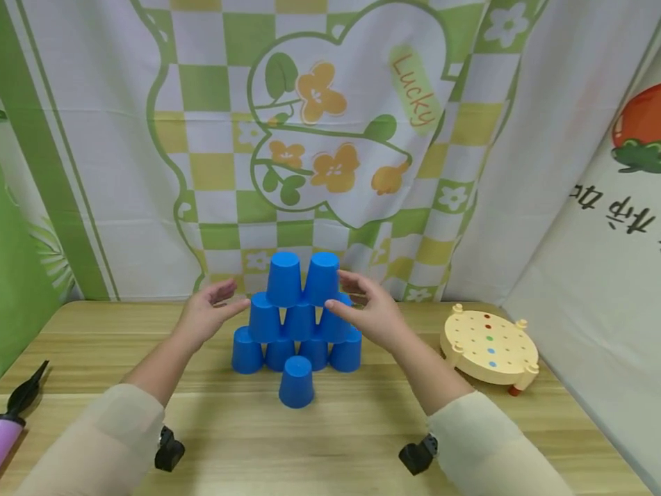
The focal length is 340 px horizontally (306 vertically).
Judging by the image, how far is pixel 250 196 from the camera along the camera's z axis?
0.599 metres

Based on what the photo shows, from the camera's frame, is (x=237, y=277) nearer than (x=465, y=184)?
No

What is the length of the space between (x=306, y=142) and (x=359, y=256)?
0.905 feet

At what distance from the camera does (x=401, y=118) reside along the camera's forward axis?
0.527 metres

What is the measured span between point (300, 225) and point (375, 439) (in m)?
0.423

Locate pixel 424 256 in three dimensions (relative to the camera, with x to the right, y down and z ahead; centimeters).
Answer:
(20.0, 2.1, 73.6)

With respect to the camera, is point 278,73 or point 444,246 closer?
point 278,73

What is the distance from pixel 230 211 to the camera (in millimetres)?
612

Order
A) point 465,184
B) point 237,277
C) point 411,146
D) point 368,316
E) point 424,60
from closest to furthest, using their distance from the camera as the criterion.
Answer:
1. point 368,316
2. point 424,60
3. point 411,146
4. point 465,184
5. point 237,277

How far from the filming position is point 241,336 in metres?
0.575

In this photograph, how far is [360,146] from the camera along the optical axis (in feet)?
1.868

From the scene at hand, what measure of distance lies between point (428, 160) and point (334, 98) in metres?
0.206

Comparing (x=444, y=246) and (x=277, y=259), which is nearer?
(x=277, y=259)

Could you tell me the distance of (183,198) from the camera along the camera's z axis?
582mm

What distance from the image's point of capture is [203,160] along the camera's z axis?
0.551 m

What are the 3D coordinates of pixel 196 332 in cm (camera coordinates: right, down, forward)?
(-17.4, 12.1, 42.1)

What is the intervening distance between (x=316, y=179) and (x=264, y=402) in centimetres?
43.5

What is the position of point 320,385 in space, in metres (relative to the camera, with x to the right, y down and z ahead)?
(-0.018, 0.273, 0.604)

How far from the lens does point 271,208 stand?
0.611 m

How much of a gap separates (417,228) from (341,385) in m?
0.367

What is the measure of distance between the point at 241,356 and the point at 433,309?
19.69 inches

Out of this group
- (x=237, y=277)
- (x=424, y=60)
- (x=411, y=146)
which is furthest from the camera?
(x=237, y=277)

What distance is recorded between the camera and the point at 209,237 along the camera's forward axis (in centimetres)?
63.6
